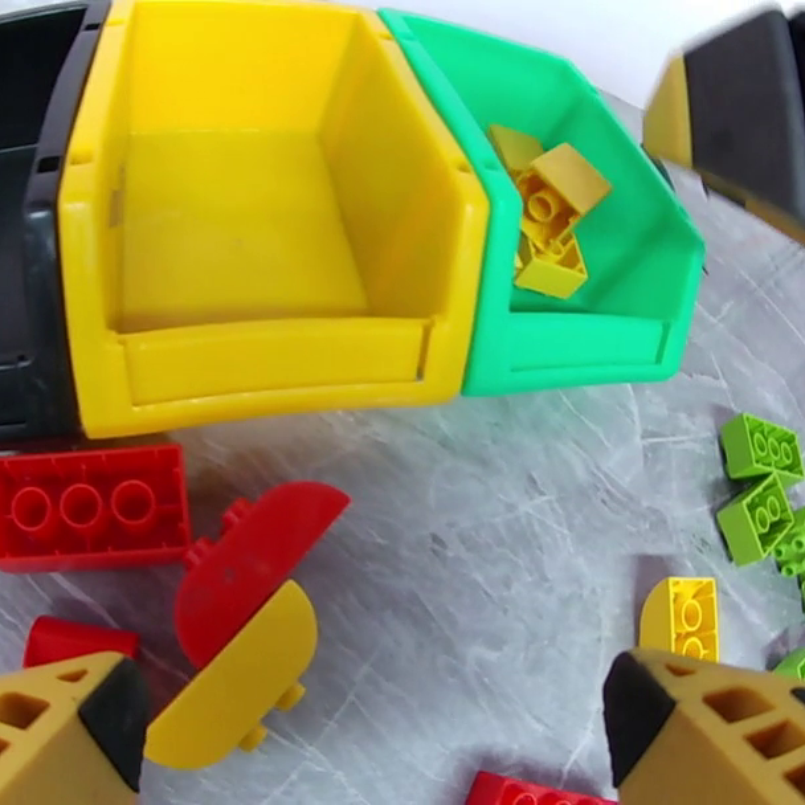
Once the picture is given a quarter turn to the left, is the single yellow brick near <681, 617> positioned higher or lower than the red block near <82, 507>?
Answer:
Higher.
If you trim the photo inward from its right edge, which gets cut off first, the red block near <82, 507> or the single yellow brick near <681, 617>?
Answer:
The single yellow brick.
